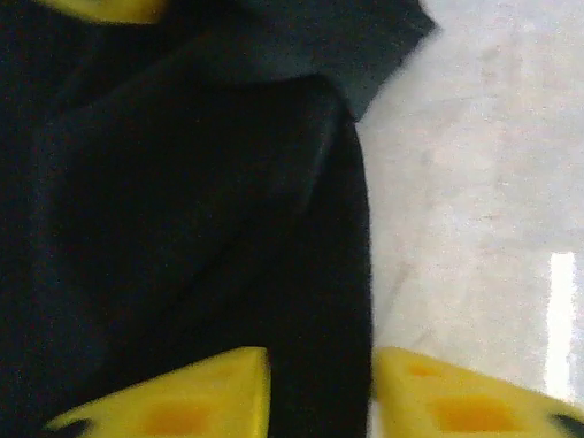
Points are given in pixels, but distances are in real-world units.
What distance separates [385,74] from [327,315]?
0.183 ft

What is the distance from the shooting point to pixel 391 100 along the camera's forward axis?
0.105 metres

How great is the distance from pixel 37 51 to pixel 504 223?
0.116m

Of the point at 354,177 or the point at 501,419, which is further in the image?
the point at 354,177

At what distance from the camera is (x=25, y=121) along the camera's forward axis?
107mm

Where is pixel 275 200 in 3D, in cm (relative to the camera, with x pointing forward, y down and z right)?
(9.6, -0.4, -0.3)

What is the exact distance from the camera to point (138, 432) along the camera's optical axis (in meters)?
0.066

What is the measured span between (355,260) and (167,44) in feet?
0.211

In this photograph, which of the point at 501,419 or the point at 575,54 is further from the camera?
the point at 575,54

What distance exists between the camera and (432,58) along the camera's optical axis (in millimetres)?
106

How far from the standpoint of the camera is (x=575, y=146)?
0.097 metres

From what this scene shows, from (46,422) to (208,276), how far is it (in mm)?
42

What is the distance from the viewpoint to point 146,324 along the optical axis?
0.092 m

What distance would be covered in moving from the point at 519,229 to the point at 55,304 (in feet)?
0.323

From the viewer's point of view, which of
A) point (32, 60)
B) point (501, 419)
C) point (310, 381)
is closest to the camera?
point (501, 419)

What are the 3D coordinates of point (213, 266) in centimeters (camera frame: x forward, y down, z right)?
(9.5, 1.0, -1.6)

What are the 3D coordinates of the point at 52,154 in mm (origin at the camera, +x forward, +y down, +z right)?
(100, -14, -52)

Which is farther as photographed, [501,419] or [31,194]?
[31,194]

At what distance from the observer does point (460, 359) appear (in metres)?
0.091

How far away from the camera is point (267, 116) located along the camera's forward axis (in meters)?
0.099

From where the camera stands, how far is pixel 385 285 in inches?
3.79

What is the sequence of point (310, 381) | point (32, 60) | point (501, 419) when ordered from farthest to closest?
point (32, 60)
point (310, 381)
point (501, 419)
